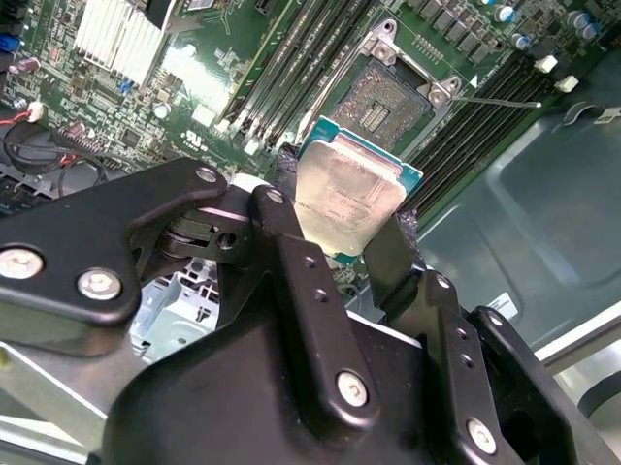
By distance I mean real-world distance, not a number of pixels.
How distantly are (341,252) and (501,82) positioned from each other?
0.563ft

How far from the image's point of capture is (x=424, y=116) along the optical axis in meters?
0.258

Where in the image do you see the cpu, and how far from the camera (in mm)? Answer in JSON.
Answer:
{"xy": [348, 199], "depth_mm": 145}

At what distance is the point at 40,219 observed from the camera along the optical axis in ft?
0.216

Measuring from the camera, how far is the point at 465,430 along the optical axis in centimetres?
6.6

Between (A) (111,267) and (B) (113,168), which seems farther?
(B) (113,168)

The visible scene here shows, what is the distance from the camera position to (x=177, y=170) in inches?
3.91

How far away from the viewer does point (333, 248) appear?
15.9cm

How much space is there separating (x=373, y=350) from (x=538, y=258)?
0.543ft

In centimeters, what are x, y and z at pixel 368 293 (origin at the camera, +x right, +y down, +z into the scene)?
(5.1, 5.4, 33.3)

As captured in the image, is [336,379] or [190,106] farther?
[190,106]

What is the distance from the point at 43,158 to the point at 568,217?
34.3 centimetres

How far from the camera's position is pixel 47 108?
26.6 cm

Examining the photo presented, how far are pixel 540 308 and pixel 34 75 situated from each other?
0.335 metres

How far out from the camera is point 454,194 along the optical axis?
29.1cm

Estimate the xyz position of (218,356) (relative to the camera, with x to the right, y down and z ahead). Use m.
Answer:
(-0.015, 0.021, 0.063)

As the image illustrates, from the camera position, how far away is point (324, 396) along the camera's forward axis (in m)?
0.058

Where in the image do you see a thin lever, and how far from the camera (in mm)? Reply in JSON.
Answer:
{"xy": [500, 102], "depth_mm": 248}

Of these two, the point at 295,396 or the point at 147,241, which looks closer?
the point at 295,396
